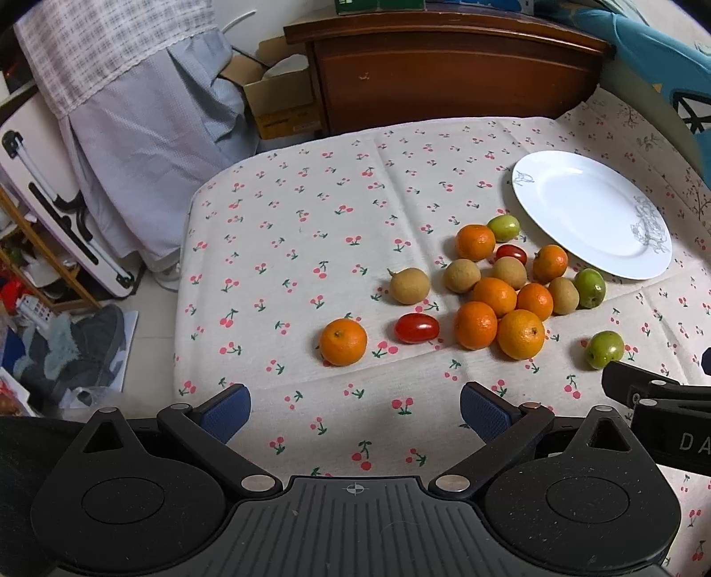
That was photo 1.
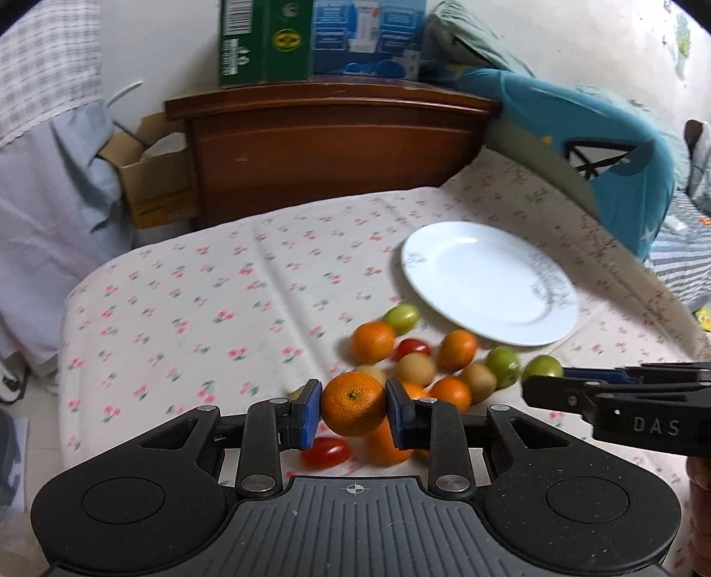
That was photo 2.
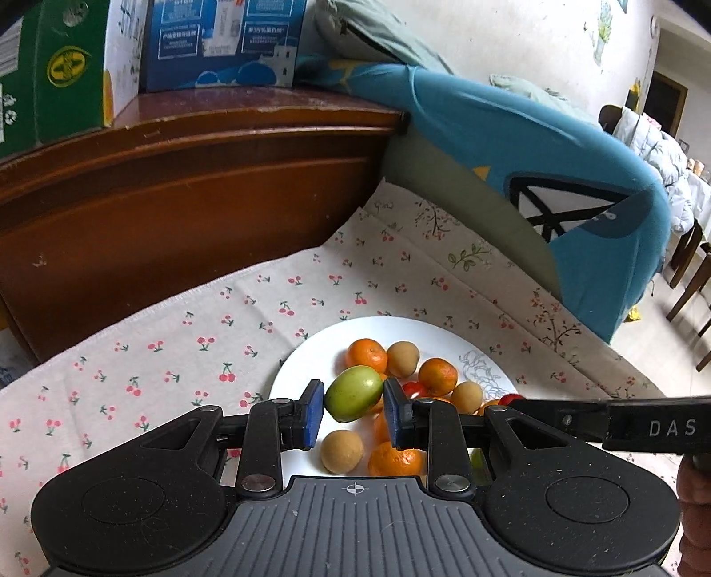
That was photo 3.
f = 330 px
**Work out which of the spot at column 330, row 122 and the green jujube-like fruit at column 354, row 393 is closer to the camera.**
green jujube-like fruit at column 354, row 393

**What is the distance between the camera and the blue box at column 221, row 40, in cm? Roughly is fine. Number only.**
33

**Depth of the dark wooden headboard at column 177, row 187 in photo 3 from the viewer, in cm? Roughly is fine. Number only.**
25

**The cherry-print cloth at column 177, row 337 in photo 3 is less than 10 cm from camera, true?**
no

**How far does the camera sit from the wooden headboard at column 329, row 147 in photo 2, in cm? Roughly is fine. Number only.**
42

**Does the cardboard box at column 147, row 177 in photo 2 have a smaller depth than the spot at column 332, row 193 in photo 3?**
no

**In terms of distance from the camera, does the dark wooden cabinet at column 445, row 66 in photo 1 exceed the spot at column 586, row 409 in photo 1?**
yes

